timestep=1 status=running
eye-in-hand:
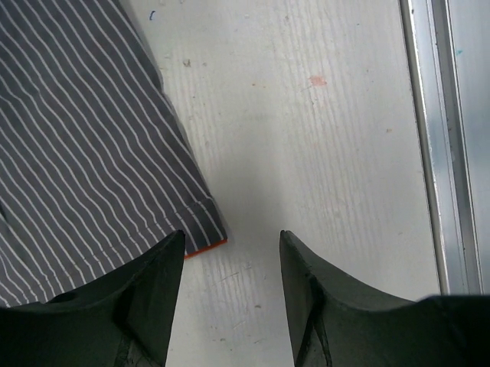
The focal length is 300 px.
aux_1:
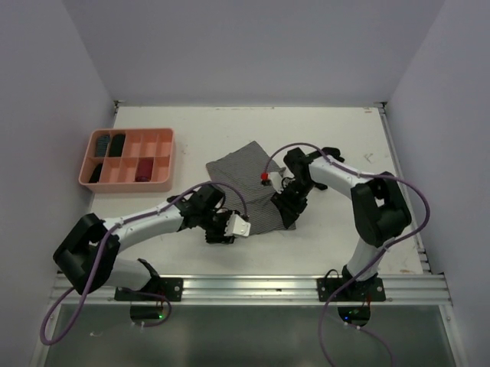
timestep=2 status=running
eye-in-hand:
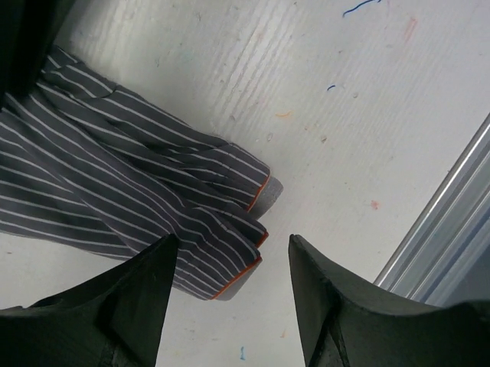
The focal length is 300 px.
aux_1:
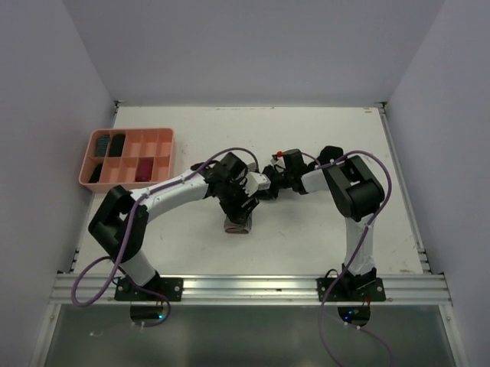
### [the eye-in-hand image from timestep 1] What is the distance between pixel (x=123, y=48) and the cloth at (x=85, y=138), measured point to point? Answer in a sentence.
The actual distance between pixel (x=123, y=48) and the cloth at (x=85, y=138) is close to 5.5 centimeters.

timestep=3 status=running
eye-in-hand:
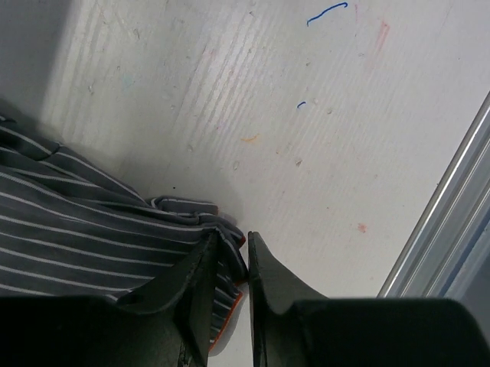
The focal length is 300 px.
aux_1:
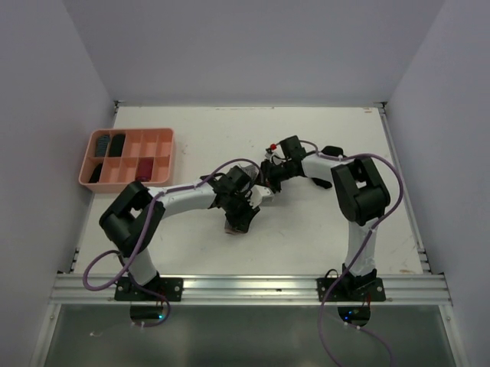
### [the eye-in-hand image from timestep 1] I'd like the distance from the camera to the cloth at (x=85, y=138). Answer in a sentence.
The cloth at (x=85, y=138) is at a depth of 17.0 centimeters.

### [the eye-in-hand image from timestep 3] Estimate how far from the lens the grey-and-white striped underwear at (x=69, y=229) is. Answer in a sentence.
The depth at the grey-and-white striped underwear at (x=69, y=229) is 12.7 centimeters.

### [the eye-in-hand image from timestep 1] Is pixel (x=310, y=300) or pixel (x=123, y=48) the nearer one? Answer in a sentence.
Out of pixel (x=310, y=300) and pixel (x=123, y=48), closest to the camera is pixel (x=310, y=300).

